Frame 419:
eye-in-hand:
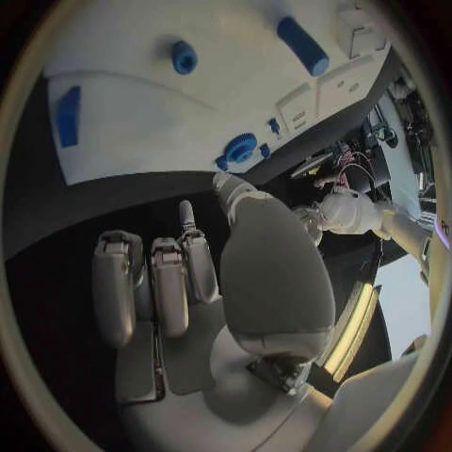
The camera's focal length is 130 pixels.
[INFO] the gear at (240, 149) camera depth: 20.0 cm
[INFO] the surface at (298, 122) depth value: 18.5 cm
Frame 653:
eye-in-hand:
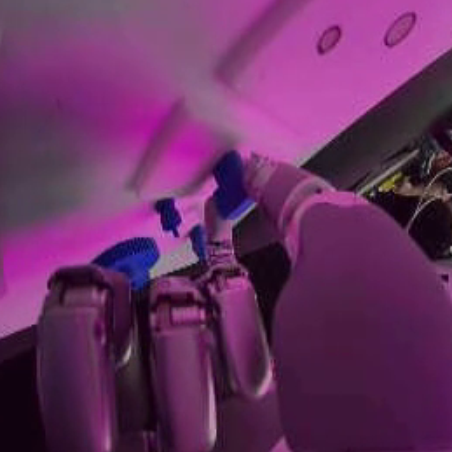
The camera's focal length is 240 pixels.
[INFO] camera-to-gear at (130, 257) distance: 17.2 cm
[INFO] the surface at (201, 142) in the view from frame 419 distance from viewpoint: 16.3 cm
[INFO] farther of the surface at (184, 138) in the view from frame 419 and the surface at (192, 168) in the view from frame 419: The surface at (192, 168) in the view from frame 419
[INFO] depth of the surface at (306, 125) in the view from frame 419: 20.8 cm
